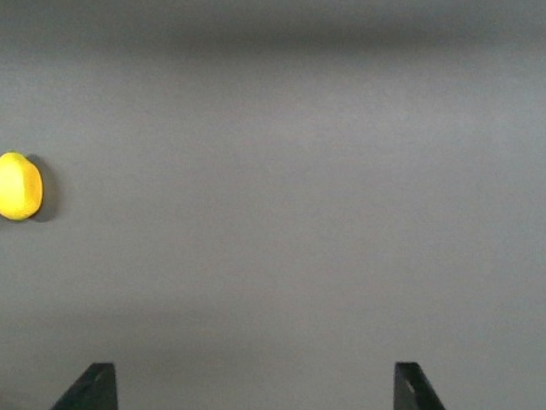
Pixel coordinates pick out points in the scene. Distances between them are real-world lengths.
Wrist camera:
[INFO] distance the point at column 78, row 187 to the point at column 432, row 70: 0.443 m
[INFO] the point at column 78, row 187 camera distance: 0.589 m
[INFO] the point at column 437, row 32 distance from the point at column 489, row 231: 0.247 m
[INFO] dist the point at column 42, row 32 to the point at column 102, row 357: 0.410 m
[INFO] the point at column 437, row 32 camera distance: 0.563 m
[INFO] the point at column 87, row 74 camera range: 0.572 m
[INFO] lens-to-point at column 432, row 70 distance: 0.568 m
[INFO] the point at column 489, row 231 camera depth: 0.593 m
